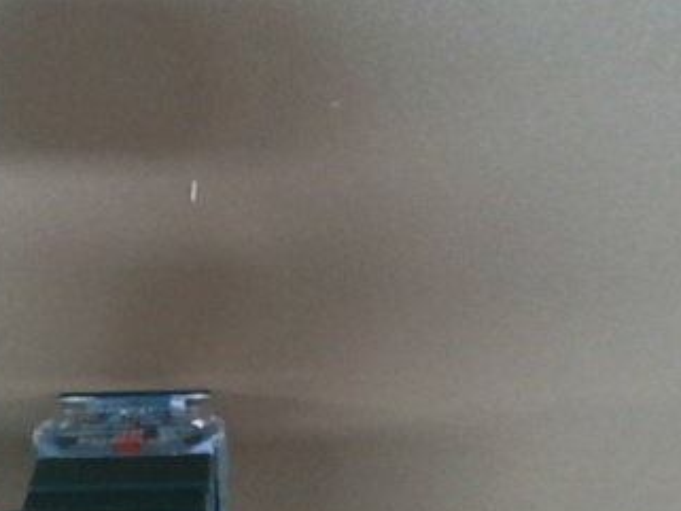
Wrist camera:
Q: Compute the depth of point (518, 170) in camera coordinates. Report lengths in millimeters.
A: 164 mm
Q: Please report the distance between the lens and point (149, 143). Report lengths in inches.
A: 5.9 in
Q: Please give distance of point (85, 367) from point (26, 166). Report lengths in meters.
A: 0.043 m
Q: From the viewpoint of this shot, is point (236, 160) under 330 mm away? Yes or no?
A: yes
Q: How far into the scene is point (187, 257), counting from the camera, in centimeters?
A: 15.8 cm
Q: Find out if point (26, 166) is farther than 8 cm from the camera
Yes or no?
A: yes
